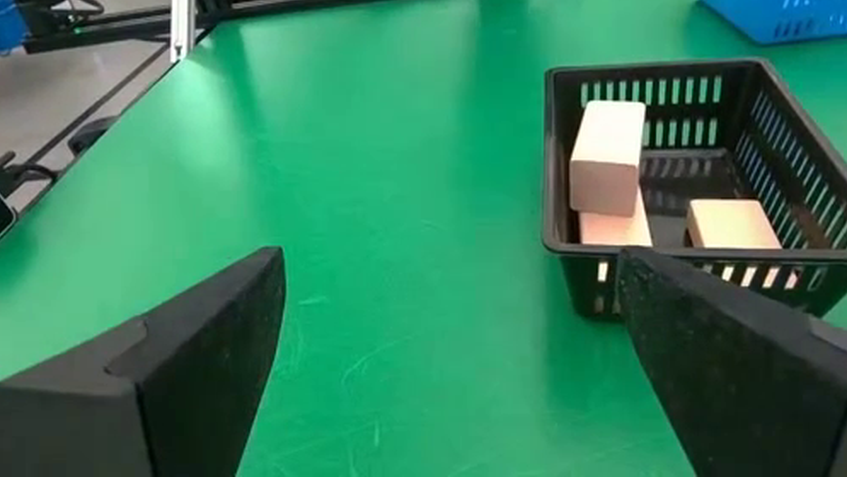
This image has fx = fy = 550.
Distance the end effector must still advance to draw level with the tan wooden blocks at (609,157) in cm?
12.7
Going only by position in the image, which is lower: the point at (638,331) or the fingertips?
the point at (638,331)
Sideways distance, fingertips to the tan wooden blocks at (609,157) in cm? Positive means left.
-8.0
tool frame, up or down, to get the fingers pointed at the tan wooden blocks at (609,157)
down
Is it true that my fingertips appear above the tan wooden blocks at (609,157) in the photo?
no
